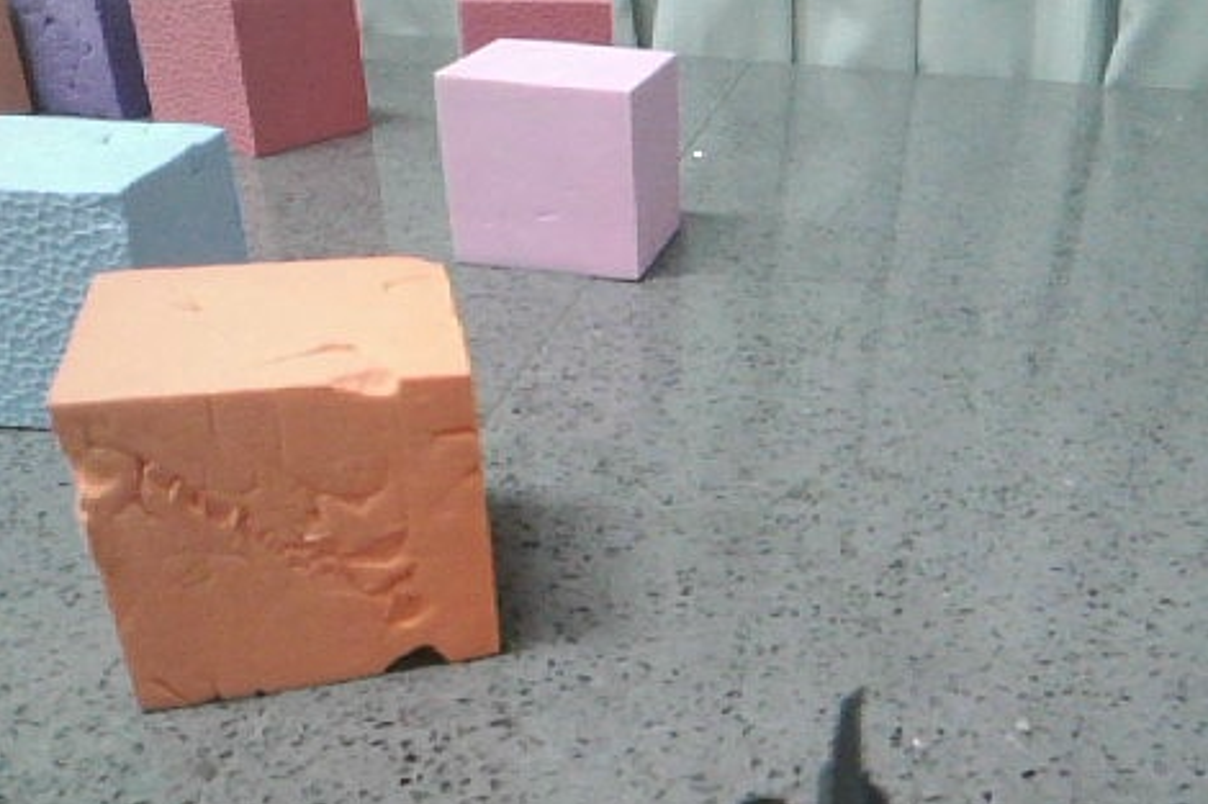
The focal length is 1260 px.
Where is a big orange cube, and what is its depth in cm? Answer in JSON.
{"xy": [266, 425], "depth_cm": 20.6}
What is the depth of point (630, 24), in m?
0.731
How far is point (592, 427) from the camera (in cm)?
32.7
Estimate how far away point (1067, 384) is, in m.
0.363
